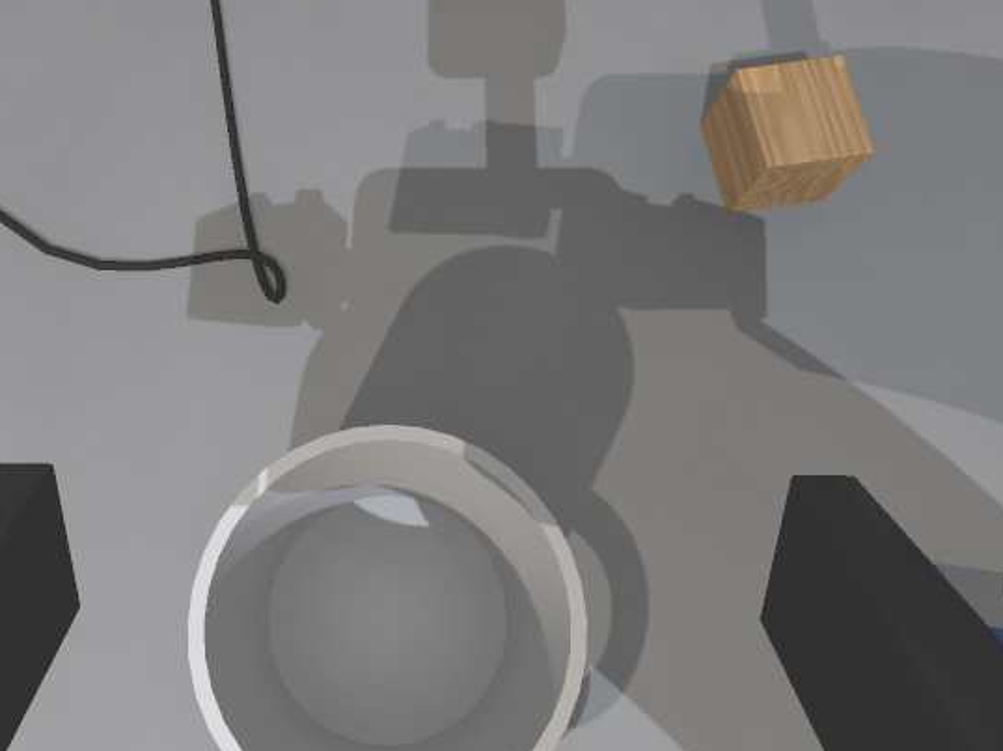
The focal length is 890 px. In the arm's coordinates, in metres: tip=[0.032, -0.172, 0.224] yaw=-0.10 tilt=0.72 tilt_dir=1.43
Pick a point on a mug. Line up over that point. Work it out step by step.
Mug: at (388, 619)
Where the gripper would land if it went straight down: (399, 580)
Gap right in the picture ≈ -0.003 m
Gap up in the picture ≈ -0.010 m
Picture right, in the arm's axes = (cos(yaw), sin(yaw)) = (cos(-0.10), sin(-0.10)) = (0.995, -0.100)
Picture up, in the arm's axes = (-sin(yaw), cos(yaw)) = (0.100, 0.995)
Move = gap right · picture right + gap up · picture up = -0.003 · (0.995, -0.100) + (-0.010) · (0.100, 0.995) = (-0.004, -0.010) m
New position = tip + move = (0.032, -0.172) + (-0.004, -0.010) = (0.028, -0.182) m
Distance to move = √((-0.004)² + (-0.010)²) = 0.011 m
Lined up to begin with (within 0.02 m)? 0.011 < 0.02, so yes
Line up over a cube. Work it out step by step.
Cube: at (785, 135)
Where the gripper would land if it went straight down: (399, 580)
Gap right in the picture ≈ 0.114 m
Gap up in the picture ≈ 0.131 m
Picture right, in the arm's axes = (cos(yaw), sin(yaw)) = (cos(-0.10), sin(-0.10)) = (0.995, -0.100)
Picture up, in the arm's axes = (-sin(yaw), cos(yaw)) = (0.100, 0.995)
Move = gap right · picture right + gap up · picture up = 0.114 · (0.995, -0.100) + 0.131 · (0.100, 0.995) = (0.127, 0.119) m
New position = tip + move = (0.032, -0.172) + (0.127, 0.119) = (0.159, -0.053) m
Distance to move = √(0.127² + 0.119²) = 0.174 m
Lined up to begin with (within 0.02 m)? 0.174 ≥ 0.02, so no
